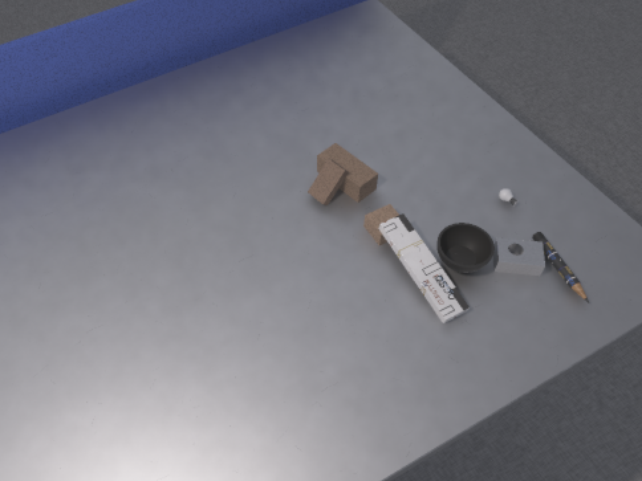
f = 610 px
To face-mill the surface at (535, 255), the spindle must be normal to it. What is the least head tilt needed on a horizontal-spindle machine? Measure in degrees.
90
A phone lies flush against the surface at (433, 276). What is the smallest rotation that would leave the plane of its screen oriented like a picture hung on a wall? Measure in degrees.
80
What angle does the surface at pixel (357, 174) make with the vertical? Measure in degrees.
89
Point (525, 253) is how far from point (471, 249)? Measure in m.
0.086
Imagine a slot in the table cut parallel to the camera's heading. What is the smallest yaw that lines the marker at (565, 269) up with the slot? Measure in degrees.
24
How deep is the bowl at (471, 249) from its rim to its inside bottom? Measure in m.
0.037
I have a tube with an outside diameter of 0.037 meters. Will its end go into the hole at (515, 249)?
no
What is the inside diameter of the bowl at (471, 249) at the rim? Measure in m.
0.083
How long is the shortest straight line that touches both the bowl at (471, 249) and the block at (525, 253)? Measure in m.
0.011
